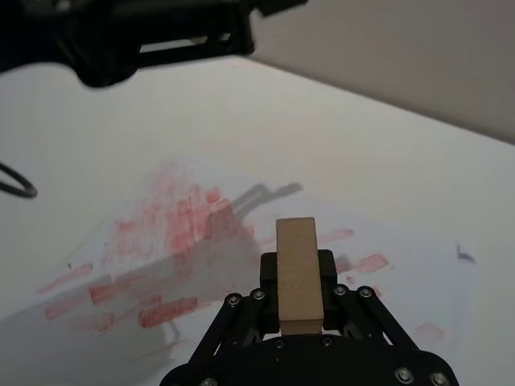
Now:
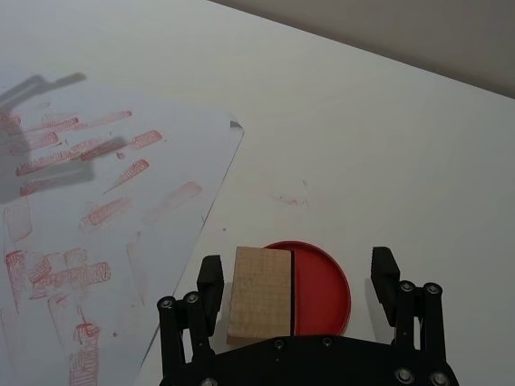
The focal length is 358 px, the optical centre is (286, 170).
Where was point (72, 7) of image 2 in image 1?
[282, 115]
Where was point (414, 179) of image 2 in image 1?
out of view
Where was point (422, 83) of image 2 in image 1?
out of view
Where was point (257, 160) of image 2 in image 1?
[499, 304]
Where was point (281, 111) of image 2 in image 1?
[513, 243]
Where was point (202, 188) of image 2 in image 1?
[444, 333]
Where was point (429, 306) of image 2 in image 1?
on the gripper
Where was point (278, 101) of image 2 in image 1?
[506, 230]
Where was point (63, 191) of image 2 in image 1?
hidden
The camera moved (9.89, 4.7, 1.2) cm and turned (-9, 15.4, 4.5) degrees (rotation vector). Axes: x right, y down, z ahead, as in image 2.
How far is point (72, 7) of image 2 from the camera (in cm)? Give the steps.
In image 1: (282, 115)
Lens distortion: small
Corrected for the turn = (282, 115) rotated by (9, -15.4, -4.5) degrees = (174, 56)
Disparity in x = 174 − 72 = 102 px
Pixels from centre = 174 − 286 = -112 px
Depth = (focal length × move right − pixels from centre × move ahead) ÷ disparity = (358 × 9.89 − (-112) × 1.2) ÷ 102 = (3540.62 − (-134.4)) ÷ 102 = 3675.02 ÷ 102 = 36.0 cm
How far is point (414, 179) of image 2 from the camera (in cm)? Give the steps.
In image 1: out of view, so can't triangulate
Depth by eye ≈ 26.4 cm
